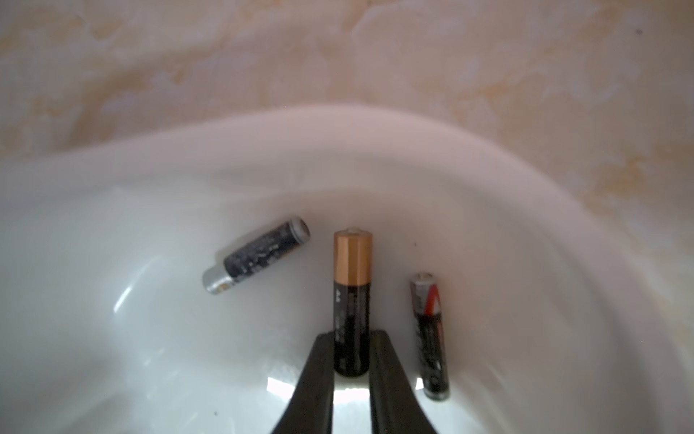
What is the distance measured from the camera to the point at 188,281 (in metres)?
0.099

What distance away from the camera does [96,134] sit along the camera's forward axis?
4.02 inches

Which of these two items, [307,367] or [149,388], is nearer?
[307,367]

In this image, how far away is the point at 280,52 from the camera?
9.7 centimetres

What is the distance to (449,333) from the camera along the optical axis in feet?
0.321

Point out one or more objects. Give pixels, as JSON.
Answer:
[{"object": "glossy white storage box", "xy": [487, 233]}]

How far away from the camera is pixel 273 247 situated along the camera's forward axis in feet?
0.296

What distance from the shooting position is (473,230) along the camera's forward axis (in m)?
0.095

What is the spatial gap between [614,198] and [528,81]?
5.3 centimetres

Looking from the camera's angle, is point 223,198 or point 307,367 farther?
point 223,198

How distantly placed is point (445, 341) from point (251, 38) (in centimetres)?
13.8

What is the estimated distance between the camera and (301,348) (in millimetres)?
100

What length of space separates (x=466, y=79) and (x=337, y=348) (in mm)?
107

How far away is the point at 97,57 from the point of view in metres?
0.101

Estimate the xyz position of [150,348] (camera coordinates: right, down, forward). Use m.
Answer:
(-0.082, 0.052, 0.100)

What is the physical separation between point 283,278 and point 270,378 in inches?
1.59

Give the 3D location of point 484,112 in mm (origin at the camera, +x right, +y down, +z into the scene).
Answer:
(52, -36, 93)
